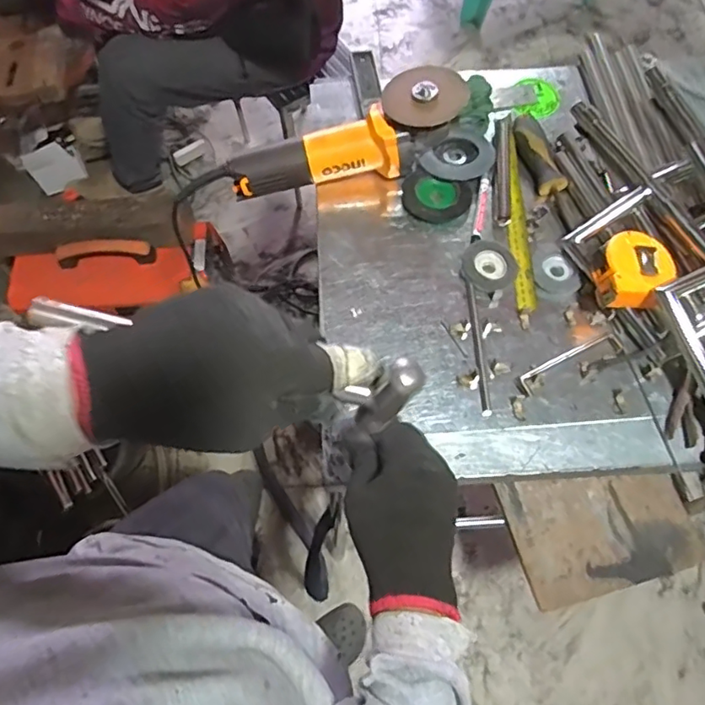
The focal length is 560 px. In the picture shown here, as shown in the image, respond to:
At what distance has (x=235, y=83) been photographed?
50.91 inches

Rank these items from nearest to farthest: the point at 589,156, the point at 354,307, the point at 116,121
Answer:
the point at 354,307 < the point at 589,156 < the point at 116,121

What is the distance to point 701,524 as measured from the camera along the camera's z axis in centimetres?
138.4

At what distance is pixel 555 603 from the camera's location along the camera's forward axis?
898 mm

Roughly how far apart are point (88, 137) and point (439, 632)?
1.88 metres

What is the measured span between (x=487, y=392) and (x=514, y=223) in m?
0.22

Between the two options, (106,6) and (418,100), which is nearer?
(418,100)

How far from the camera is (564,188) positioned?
2.285 ft

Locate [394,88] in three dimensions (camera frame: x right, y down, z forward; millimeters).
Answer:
(48, -306, 648)

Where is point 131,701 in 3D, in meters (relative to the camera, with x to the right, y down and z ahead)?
(-0.098, 0.154, 0.247)

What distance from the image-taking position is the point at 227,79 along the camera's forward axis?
4.143ft

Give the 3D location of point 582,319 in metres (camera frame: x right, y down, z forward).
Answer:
(0.258, -0.037, 0.629)

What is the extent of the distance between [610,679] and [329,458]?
1.13m

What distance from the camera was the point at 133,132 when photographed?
1.39 metres

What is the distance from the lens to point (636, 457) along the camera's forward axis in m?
0.56

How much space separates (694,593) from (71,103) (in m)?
2.39

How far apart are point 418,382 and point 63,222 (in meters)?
1.14

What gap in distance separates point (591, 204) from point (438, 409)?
13.25 inches

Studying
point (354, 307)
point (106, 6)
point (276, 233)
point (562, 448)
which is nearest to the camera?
point (562, 448)

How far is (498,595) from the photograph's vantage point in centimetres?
133.9

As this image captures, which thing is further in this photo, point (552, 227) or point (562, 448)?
point (552, 227)

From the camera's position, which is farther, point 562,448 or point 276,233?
point 276,233

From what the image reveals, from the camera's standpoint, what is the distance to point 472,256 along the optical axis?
2.131 ft
